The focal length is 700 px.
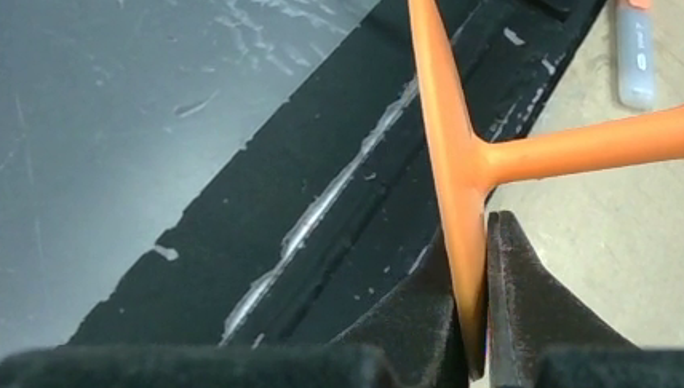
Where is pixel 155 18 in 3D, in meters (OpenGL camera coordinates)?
(-0.093, 0.091, -0.378)

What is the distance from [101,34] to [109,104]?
0.042m

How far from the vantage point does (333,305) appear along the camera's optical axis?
0.319 m

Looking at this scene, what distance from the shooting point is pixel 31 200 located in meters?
0.326

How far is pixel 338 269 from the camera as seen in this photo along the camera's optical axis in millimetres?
328

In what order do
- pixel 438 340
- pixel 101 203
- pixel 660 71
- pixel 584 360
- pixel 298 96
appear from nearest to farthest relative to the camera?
pixel 584 360, pixel 438 340, pixel 101 203, pixel 298 96, pixel 660 71

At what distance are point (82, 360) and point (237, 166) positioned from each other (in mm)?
308

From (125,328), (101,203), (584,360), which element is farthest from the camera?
(101,203)

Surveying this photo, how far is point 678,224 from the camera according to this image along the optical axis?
36.2cm

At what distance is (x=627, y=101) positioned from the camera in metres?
0.394

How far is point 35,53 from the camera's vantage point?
0.360m

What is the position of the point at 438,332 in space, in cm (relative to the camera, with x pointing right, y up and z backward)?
(1.2, -1.7, -8.3)

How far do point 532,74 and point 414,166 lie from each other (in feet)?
0.335

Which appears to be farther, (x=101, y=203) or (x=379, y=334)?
(x=101, y=203)

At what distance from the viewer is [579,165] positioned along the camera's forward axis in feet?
0.402

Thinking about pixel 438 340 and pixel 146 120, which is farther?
pixel 146 120

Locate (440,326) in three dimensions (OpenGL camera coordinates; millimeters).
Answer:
(12, -16, -85)

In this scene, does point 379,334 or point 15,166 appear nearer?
point 379,334

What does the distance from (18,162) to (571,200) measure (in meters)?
0.263

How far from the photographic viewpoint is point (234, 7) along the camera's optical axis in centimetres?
38.8

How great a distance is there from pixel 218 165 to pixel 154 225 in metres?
0.040

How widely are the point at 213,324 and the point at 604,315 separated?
184mm

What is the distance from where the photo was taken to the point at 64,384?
3.7 centimetres
